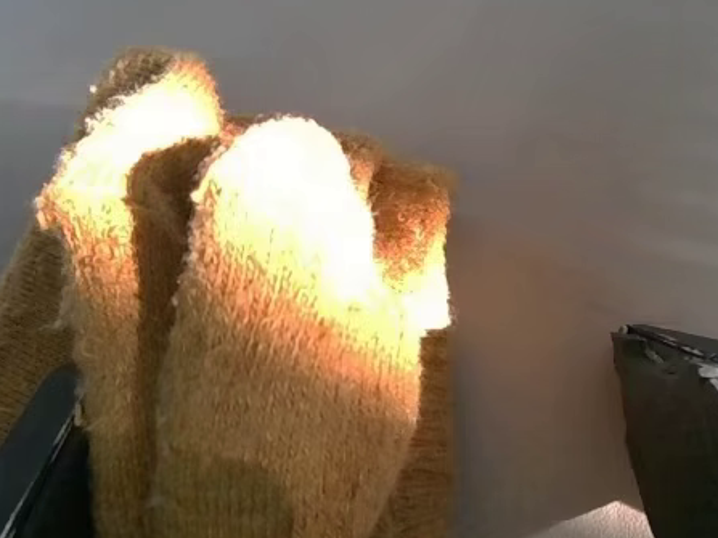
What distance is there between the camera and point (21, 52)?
0.493 feet

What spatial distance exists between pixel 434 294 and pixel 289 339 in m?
0.035

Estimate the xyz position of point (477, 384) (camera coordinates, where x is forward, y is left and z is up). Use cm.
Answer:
(10.4, -1.9, -1.9)

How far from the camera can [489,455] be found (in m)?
0.099

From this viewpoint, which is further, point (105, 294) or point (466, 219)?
point (466, 219)

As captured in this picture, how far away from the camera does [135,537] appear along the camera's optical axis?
64mm

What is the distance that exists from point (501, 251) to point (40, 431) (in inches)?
3.07

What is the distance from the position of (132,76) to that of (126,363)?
4.2 centimetres

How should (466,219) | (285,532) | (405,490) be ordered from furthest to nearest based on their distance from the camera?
1. (466,219)
2. (405,490)
3. (285,532)

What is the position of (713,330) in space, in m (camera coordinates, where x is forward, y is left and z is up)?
(0.102, -0.057, -0.010)

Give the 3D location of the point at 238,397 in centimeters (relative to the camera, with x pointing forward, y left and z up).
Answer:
(6.3, 1.2, -1.3)

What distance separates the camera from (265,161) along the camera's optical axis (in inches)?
2.69

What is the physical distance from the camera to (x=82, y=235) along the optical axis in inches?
2.77

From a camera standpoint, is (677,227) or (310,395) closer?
(310,395)

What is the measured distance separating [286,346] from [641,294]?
0.222 ft

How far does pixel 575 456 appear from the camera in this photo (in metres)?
0.097

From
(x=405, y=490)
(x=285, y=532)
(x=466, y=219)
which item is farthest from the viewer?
(x=466, y=219)

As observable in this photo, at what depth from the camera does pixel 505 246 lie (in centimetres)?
11.3

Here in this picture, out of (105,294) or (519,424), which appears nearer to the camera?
(105,294)

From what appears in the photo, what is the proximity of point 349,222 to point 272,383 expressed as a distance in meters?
0.021

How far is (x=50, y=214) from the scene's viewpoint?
0.073 metres

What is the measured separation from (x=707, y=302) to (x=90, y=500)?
3.77 inches

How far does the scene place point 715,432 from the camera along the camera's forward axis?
0.072 meters
